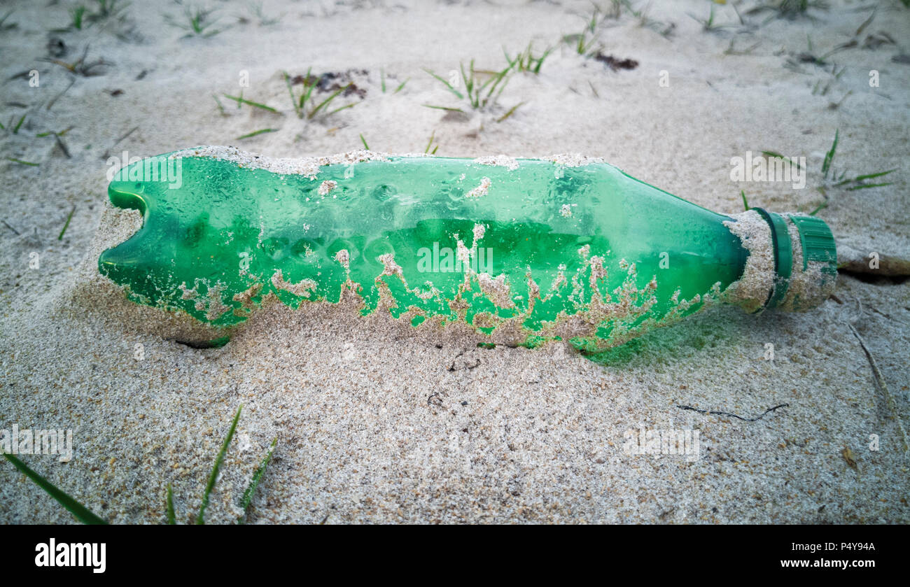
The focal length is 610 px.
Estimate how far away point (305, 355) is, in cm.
18.8
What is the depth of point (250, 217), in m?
0.185
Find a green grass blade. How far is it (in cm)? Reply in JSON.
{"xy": [217, 468], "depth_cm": 15.5}
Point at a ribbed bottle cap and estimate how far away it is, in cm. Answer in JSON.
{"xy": [794, 271], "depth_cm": 18.9}
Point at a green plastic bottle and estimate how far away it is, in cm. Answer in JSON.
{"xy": [453, 245], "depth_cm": 18.5}
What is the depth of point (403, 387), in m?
0.183
